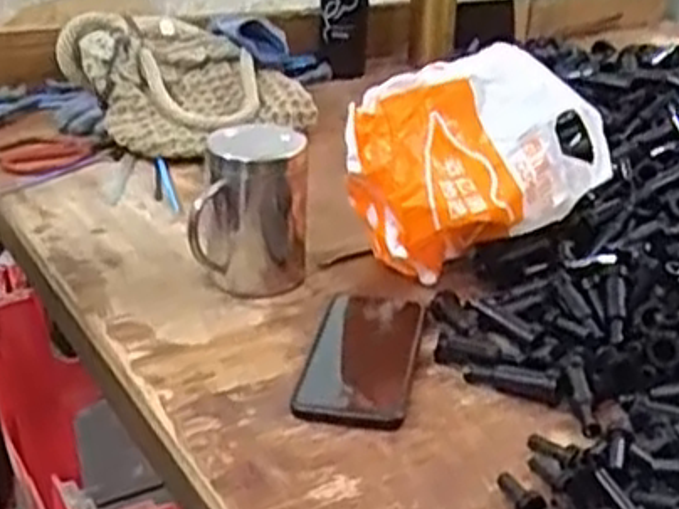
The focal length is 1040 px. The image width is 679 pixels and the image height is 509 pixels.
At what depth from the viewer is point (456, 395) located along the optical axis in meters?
0.71

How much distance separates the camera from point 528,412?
0.69m

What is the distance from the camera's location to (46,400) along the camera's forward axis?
4.146ft

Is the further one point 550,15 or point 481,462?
point 550,15

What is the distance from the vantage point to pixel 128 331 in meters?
0.76

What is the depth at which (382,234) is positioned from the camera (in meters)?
0.83

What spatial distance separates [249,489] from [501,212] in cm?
30.3

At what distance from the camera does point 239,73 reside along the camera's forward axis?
1.14 m

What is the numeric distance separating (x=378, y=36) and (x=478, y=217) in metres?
0.59

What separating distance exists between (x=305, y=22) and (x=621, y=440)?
0.84m

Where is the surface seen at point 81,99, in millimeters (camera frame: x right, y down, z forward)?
(-280, -168, 1133)

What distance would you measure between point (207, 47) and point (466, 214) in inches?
19.61

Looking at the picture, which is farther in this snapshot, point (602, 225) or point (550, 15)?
point (550, 15)

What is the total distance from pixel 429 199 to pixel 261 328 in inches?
6.21

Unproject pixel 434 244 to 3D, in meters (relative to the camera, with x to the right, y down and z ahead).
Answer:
(0.074, -0.008, 0.810)

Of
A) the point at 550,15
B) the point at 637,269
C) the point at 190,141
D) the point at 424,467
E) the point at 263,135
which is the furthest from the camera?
the point at 550,15

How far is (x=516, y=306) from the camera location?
77.9cm

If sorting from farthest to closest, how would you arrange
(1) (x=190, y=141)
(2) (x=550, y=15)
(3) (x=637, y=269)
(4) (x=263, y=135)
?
(2) (x=550, y=15)
(1) (x=190, y=141)
(4) (x=263, y=135)
(3) (x=637, y=269)

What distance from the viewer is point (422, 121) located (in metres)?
0.79

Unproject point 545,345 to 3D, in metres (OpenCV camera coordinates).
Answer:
(0.145, 0.064, 0.728)

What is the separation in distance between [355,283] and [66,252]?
243 millimetres

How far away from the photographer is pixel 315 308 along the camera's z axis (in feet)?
2.67

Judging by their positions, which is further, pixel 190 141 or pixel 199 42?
pixel 199 42
